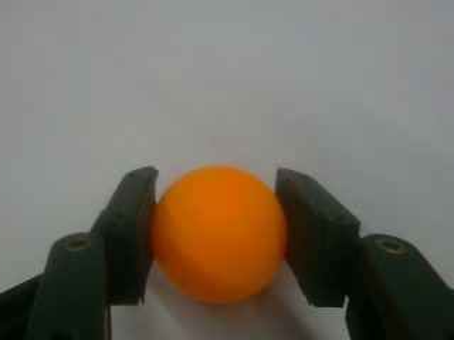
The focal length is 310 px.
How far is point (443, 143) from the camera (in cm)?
13.5
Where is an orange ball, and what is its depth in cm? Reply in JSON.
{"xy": [217, 231], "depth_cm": 7.1}
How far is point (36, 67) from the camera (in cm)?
17.1
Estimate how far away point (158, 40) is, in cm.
17.8
